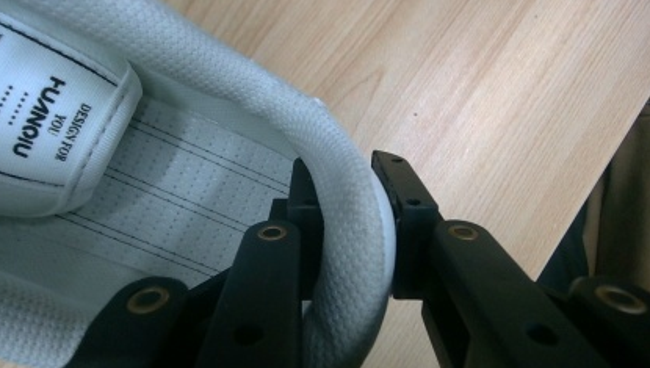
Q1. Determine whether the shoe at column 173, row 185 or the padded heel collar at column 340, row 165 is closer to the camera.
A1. the padded heel collar

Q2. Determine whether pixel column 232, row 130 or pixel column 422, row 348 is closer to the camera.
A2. pixel column 232, row 130

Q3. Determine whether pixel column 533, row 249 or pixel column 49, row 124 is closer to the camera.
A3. pixel column 49, row 124

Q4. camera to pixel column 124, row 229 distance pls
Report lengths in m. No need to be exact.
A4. 0.13 m

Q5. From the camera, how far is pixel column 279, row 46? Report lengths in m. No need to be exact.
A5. 0.15 m

